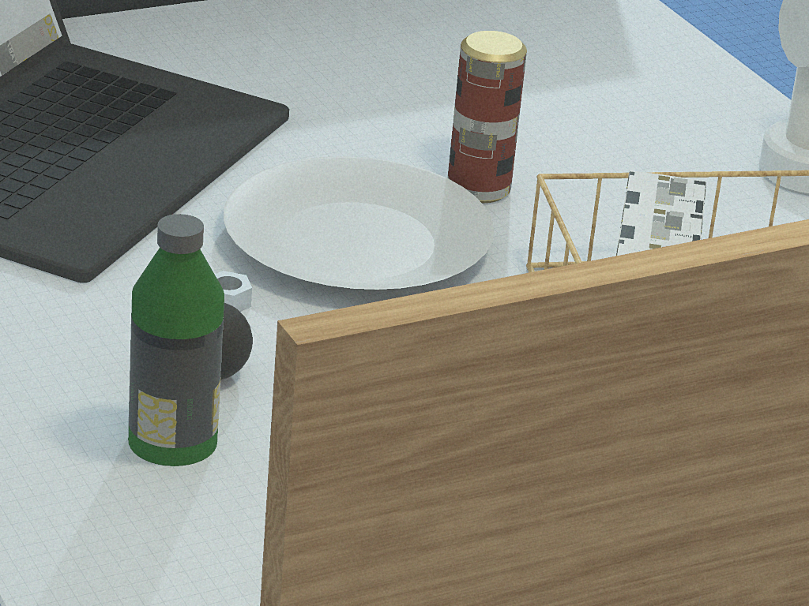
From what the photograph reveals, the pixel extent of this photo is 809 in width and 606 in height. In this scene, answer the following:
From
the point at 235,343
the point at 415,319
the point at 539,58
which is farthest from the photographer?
the point at 539,58

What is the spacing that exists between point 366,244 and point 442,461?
34.60 inches

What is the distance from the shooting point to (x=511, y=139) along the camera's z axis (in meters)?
2.013

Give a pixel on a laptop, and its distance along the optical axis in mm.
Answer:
(103,144), 2046 mm

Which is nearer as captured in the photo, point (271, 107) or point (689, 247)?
point (689, 247)

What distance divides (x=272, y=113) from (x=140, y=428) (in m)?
0.511

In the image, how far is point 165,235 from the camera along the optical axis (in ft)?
5.287

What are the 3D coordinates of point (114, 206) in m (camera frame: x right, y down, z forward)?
(-0.228, -0.076, 1.959)

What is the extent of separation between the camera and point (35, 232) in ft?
6.282

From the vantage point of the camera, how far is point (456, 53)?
7.478 ft

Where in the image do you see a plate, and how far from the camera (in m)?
(358,222), 1.984 m

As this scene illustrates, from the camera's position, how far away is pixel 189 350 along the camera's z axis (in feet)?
5.371

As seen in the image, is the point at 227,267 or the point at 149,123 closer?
the point at 227,267

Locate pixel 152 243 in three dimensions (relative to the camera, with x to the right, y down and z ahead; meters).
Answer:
(-0.196, -0.046, 1.938)

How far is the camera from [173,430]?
65.64 inches

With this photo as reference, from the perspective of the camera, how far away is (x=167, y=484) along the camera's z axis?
1664 millimetres

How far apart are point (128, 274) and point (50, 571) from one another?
1.227 ft

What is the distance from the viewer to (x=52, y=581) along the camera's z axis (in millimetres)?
1564

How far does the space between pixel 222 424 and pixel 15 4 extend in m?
0.577
